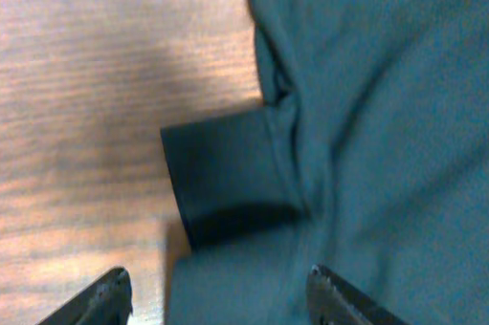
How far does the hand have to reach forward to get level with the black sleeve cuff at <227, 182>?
about 97 millimeters
